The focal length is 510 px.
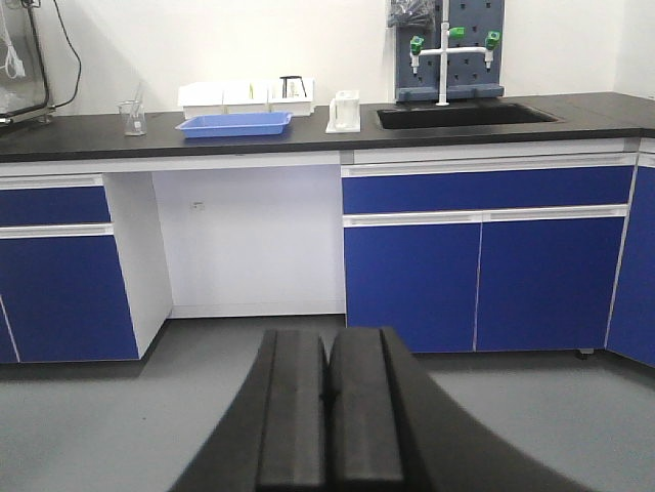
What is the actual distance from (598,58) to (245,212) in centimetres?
144.1

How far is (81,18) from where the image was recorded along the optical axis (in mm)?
1960

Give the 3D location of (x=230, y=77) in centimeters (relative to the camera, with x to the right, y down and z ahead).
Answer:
(-39.1, -61.1, 201.1)

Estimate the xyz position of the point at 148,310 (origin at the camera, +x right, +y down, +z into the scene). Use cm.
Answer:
(-61.1, 26.2, 172.8)

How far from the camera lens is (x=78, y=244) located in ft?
4.926

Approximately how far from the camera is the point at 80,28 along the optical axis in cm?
197.1

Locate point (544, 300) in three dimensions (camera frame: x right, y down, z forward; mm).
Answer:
(628, 200, 1505)

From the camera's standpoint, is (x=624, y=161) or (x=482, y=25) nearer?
(x=624, y=161)

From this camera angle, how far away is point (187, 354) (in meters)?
1.812

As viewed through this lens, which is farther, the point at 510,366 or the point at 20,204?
the point at 510,366

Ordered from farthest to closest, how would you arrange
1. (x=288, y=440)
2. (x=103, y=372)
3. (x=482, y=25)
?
(x=482, y=25), (x=103, y=372), (x=288, y=440)

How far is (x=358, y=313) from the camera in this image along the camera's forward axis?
61.30 inches

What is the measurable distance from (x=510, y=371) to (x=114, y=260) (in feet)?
4.092

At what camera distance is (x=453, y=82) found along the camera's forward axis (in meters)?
1.946

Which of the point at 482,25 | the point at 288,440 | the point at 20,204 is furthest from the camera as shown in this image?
the point at 482,25

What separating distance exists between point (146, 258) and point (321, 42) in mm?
1026

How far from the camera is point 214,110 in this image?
1.794 meters

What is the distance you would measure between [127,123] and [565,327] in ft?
4.742

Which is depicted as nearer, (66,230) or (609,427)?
(609,427)

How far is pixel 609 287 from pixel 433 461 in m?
1.623

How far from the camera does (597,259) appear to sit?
4.771 feet

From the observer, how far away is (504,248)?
1.453 m

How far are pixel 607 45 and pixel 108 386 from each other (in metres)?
2.133
